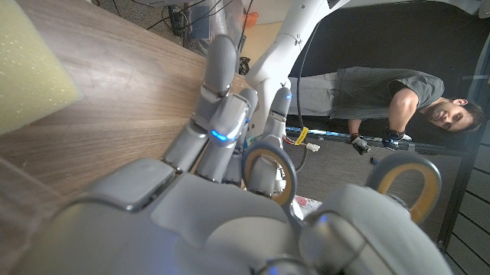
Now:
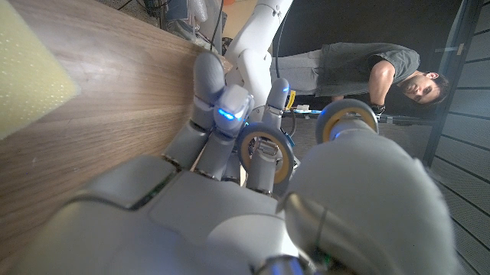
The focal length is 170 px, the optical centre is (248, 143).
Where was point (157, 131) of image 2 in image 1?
[161, 142]
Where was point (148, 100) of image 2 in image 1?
[155, 110]
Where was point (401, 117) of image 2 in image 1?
[425, 145]
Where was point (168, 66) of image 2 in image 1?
[178, 78]
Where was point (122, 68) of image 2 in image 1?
[130, 77]
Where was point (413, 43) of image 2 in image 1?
[437, 70]
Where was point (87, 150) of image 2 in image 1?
[83, 157]
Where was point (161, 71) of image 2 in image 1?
[171, 83]
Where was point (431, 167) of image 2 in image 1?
[462, 202]
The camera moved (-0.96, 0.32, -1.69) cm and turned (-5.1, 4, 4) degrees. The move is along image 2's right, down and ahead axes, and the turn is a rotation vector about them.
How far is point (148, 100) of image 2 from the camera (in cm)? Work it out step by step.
In image 1: (155, 110)
Lens distortion: small
Corrected for the turn = (155, 110) rotated by (5.1, -4, -4) degrees = (134, 100)
Shift in x = 134 - 148 = -14 px
Pixels from centre = 134 - 248 = -114 px
Depth = (focal length * move right - pixels from centre * move ahead) / shift = (170 * (-0.96) - (-114) * (-1.69)) / (-14) = (-163.2 - 192.66) / (-14) = -355.86 / (-14) = 25.4 cm
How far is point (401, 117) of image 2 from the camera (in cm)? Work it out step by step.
In image 1: (425, 145)
Lens distortion: small
Corrected for the turn = (425, 145) rotated by (5.1, -4, -4) degrees = (402, 119)
Shift in y = 119 - 117 = 2 px, too small to triangulate
Depth ~ 174.1 cm
